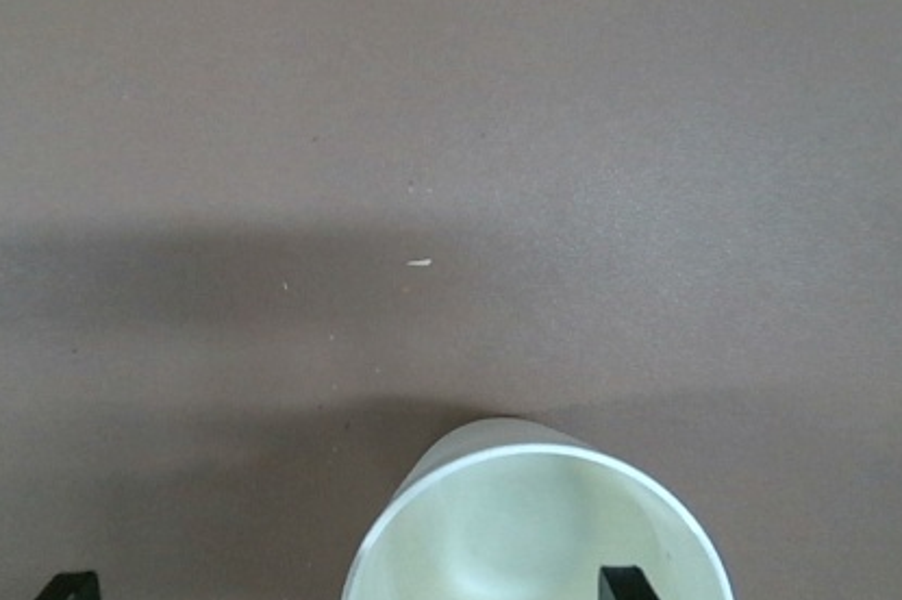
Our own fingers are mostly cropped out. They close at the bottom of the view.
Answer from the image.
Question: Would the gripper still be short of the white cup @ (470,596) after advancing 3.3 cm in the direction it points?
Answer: Yes.

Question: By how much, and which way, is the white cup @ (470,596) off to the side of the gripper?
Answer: Right by 2.9 cm.

